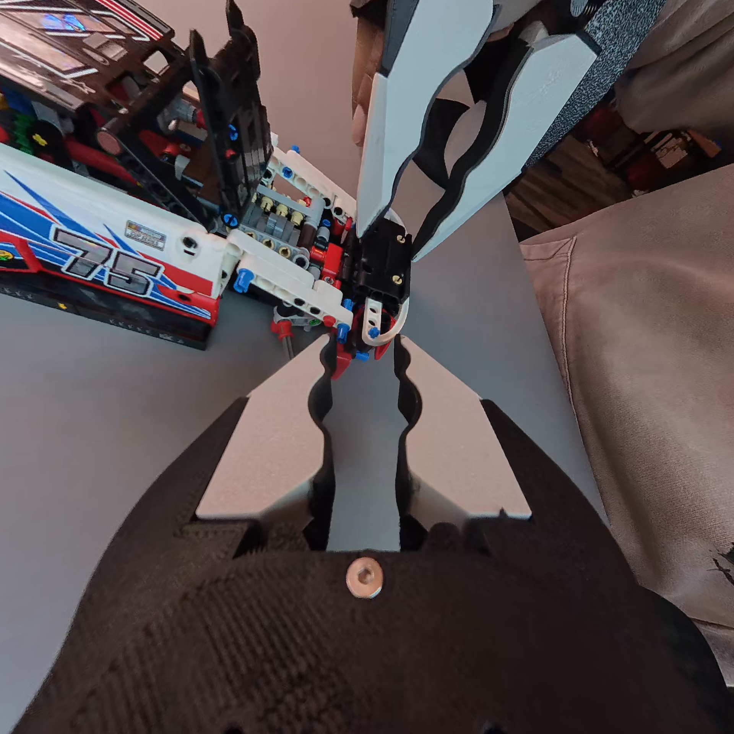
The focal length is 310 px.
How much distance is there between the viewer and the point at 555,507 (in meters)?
0.07

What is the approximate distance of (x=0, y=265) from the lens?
0.375ft

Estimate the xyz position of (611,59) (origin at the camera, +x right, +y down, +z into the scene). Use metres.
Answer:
(0.093, -0.117, 0.117)

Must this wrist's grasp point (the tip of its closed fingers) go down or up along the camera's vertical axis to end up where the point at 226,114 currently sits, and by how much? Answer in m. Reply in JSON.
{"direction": "up", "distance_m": 0.068}

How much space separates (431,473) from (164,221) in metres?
0.12

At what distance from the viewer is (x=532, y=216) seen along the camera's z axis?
2263 millimetres

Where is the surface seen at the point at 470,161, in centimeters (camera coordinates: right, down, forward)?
(4.7, -9.4, 14.1)

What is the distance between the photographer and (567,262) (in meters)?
0.30

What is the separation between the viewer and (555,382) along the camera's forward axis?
0.26m

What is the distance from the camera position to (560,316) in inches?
10.98

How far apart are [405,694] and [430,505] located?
0.107ft

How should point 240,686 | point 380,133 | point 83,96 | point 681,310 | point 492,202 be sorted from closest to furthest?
point 240,686 → point 83,96 → point 380,133 → point 681,310 → point 492,202

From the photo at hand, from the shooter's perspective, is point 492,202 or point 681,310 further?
point 492,202

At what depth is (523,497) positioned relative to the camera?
67mm

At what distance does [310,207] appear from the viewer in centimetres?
16.5

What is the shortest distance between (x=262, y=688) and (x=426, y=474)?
0.148 ft

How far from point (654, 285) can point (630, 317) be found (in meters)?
0.03

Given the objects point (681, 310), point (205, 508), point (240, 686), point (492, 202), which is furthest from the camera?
point (492, 202)

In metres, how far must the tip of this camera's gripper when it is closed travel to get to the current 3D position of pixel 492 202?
0.30

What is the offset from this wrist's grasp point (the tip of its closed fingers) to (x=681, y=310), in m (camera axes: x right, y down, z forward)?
(0.209, -0.023, 0.052)

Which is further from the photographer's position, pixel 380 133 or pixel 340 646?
pixel 380 133

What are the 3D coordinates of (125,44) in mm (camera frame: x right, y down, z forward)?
(-83, -111, 107)

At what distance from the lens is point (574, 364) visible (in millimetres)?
255

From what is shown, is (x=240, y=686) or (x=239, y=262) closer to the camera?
(x=240, y=686)

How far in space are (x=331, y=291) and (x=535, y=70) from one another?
0.12m

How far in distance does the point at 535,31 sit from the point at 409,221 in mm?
151

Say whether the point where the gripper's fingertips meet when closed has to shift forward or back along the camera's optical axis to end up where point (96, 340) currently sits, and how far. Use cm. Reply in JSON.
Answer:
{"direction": "back", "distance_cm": 2.5}
